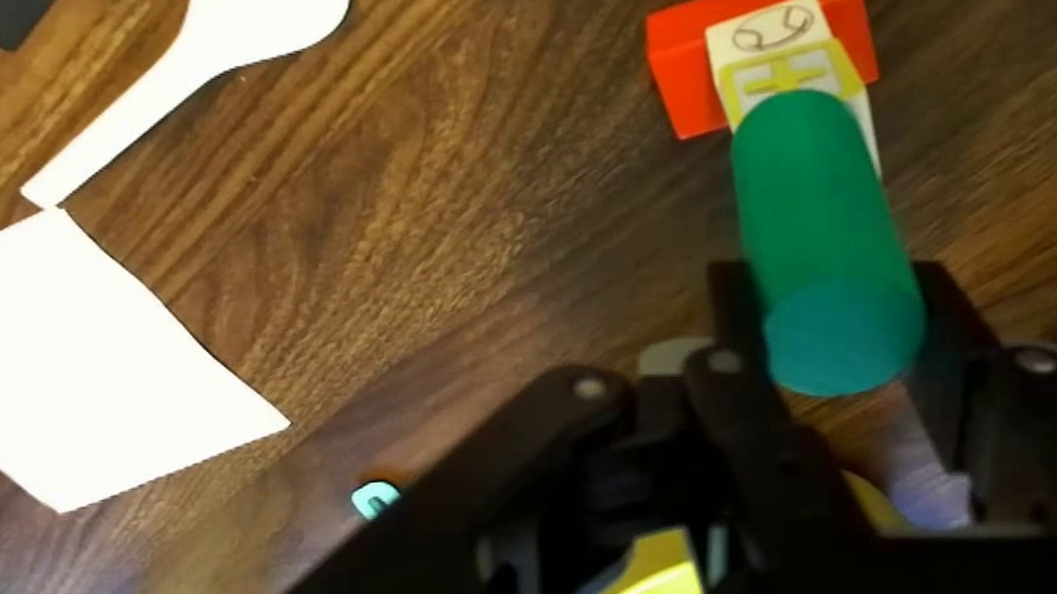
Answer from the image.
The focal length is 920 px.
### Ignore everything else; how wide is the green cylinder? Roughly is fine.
0.03 m.

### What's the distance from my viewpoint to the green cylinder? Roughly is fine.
0.16 m.

